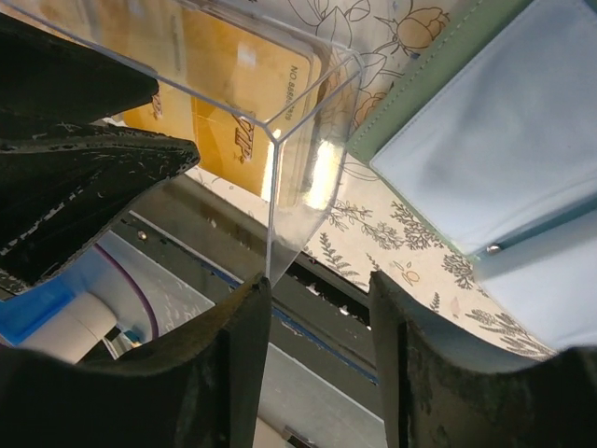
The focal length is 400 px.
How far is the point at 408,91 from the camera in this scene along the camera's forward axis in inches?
5.94

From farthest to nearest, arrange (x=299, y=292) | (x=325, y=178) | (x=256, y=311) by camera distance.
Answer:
(x=299, y=292) > (x=325, y=178) > (x=256, y=311)

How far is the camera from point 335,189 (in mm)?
209

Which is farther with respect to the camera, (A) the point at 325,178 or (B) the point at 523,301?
(A) the point at 325,178

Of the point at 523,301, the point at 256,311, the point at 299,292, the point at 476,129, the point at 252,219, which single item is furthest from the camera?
the point at 299,292

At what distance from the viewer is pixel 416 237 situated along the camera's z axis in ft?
0.651

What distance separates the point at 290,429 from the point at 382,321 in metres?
0.505

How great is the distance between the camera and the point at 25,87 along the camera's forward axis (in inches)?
6.32

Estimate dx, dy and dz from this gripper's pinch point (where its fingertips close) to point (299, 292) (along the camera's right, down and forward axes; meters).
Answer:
(-0.007, 0.030, 0.147)

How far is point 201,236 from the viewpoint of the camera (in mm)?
322

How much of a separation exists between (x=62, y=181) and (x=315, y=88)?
0.314 ft

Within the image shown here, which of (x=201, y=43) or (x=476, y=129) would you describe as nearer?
(x=476, y=129)

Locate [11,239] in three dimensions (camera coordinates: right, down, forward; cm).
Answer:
(-9.6, 0.5, 14.0)

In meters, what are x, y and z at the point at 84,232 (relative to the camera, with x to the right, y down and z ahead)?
(-0.082, 0.003, 0.159)

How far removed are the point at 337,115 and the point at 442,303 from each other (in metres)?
0.121

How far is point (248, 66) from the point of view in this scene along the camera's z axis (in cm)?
16.9

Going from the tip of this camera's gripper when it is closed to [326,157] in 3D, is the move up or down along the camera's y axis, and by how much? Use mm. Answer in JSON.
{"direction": "up", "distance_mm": 50}

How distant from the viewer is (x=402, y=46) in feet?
0.470

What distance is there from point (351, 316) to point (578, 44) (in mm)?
207

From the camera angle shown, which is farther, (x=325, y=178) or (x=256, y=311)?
(x=325, y=178)

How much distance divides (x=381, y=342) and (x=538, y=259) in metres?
0.079

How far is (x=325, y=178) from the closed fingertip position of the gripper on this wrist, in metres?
0.064

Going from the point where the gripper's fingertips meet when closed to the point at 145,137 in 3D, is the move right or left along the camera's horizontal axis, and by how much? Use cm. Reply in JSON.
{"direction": "left", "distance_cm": 6.5}

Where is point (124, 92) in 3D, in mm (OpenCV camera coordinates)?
(-77, -58, 183)

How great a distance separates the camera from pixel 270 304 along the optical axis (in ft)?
0.452

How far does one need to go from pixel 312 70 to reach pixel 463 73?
5.5 centimetres

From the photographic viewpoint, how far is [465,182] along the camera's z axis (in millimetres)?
156
